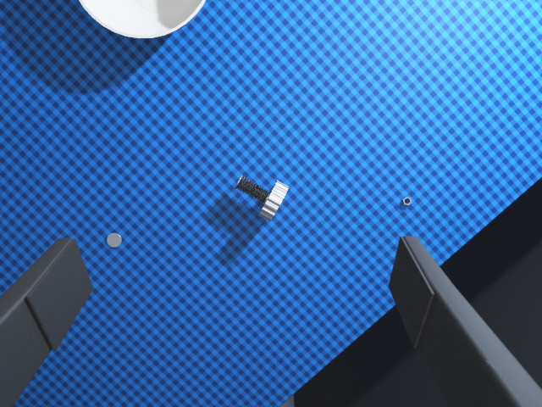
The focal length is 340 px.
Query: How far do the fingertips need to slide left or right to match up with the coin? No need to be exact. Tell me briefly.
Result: 19 cm to the left.
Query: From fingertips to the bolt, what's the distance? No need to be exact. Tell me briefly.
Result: 29 cm in a straight line.
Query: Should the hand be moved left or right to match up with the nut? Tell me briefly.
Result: Right!
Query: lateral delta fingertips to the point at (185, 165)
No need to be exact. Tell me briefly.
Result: Looks like 9 cm to the left.
